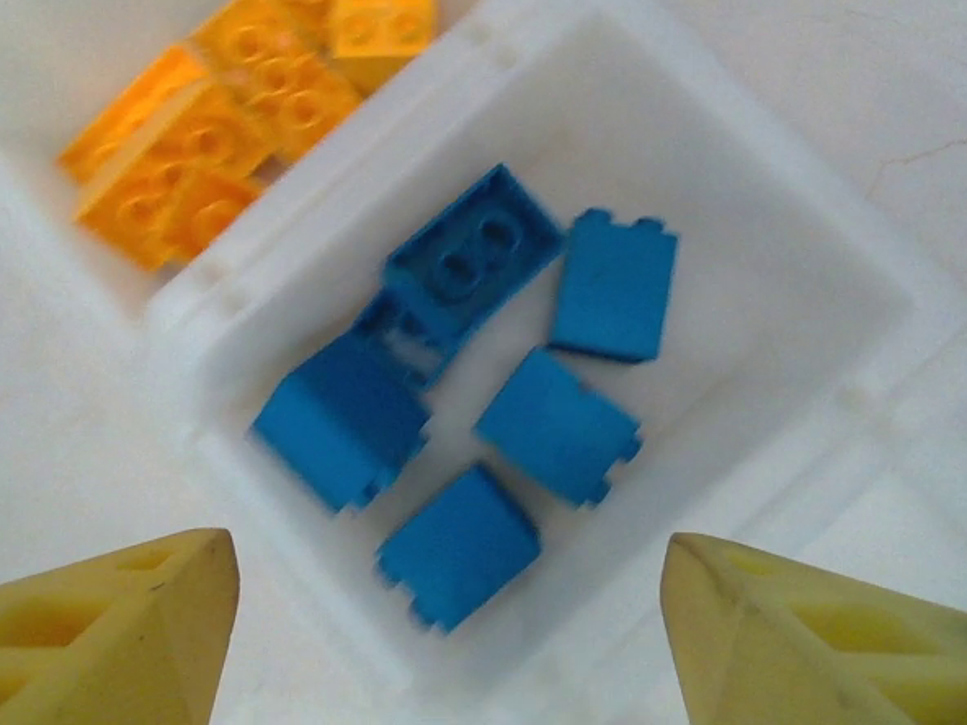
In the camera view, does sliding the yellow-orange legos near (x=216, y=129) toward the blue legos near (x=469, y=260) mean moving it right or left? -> Right
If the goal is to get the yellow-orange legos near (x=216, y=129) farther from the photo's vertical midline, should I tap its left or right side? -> Right
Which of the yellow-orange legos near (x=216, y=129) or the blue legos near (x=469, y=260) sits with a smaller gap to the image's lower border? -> The blue legos
